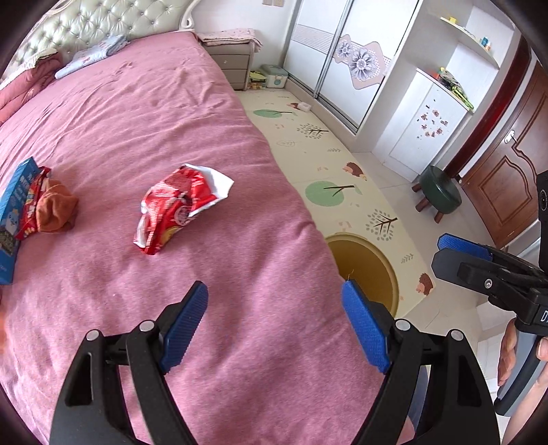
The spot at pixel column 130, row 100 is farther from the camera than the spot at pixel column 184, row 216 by 0.125 meters.
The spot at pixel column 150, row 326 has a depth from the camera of 0.069 meters.
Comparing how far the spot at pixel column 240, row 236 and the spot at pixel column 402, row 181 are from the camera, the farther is the spot at pixel column 402, row 181.
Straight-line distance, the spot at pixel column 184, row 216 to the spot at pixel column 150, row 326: 0.111 meters.
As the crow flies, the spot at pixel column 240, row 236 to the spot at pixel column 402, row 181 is 1.468 meters.
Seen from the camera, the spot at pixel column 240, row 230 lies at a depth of 0.194 meters.
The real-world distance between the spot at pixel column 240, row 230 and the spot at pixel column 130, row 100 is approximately 0.379 meters.
